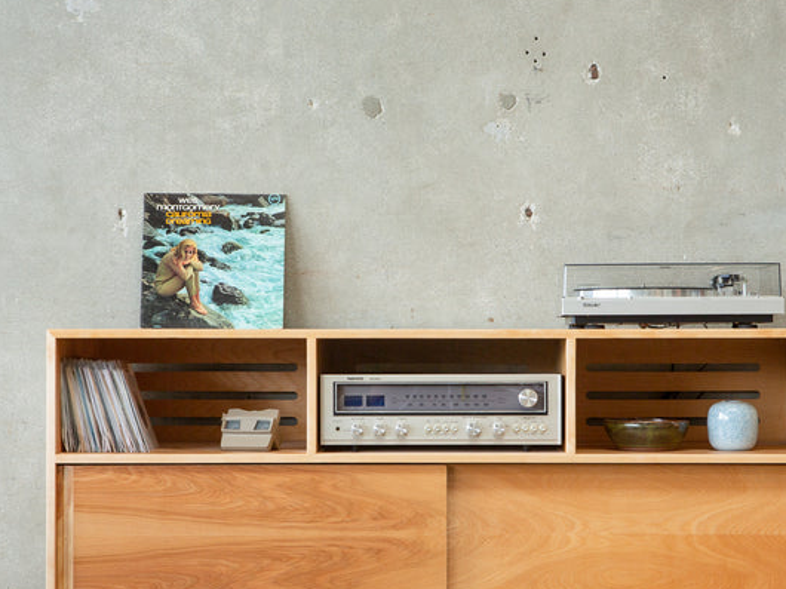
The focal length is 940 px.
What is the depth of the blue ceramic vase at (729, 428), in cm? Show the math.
Opposite edges: (706, 425), (759, 425)
Actual span ≈ 12.8 cm
Span in the image = 759 − 706 = 53 px
Depth = focal length × actual span ÷ span in the image = 940 × 12.8 ÷ 53 = 227.0 cm
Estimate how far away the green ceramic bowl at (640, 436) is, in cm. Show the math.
Opposite edges: (604, 427), (689, 427)
Actual span ≈ 20.6 cm
Span in the image = 689 − 604 = 85 px
Depth = focal length × actual span ÷ span in the image = 940 × 20.6 ÷ 85 = 227.8 cm
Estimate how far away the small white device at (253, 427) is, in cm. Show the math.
Opposite edges: (220, 426), (279, 426)
Actual span ≈ 14.3 cm
Span in the image = 279 − 220 = 59 px
Depth = focal length × actual span ÷ span in the image = 940 × 14.3 ÷ 59 = 227.8 cm
